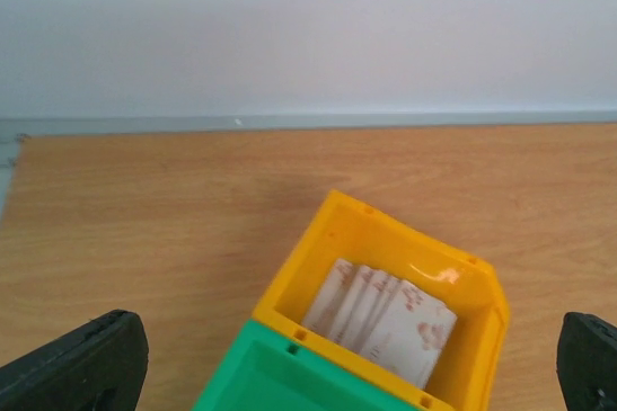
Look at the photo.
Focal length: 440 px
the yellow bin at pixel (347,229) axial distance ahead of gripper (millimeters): 238
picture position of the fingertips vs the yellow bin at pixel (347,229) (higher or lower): lower
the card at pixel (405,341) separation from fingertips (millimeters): 273
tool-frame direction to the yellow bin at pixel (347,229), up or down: down
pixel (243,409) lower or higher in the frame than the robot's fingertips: lower
